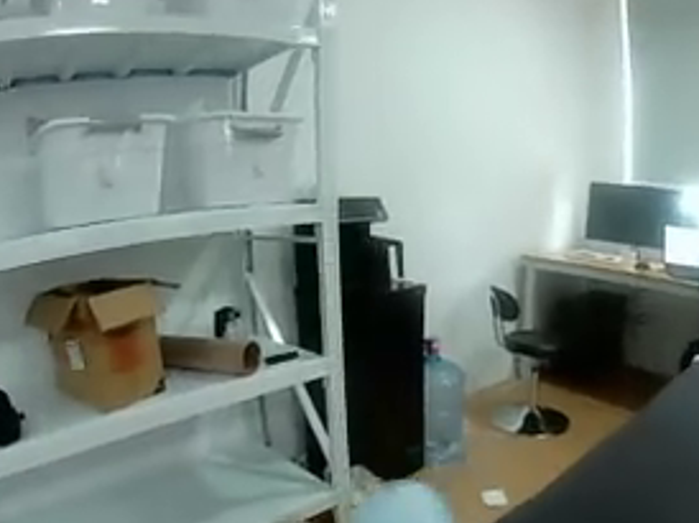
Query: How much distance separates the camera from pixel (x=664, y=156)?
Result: 2.64 meters.
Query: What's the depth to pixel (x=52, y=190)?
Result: 1.04 meters.
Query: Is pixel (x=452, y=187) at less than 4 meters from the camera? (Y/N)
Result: Y.
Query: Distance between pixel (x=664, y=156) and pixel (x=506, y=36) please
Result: 1.10 meters.
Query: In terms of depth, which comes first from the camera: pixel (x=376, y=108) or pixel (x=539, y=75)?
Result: Pixel (x=376, y=108).
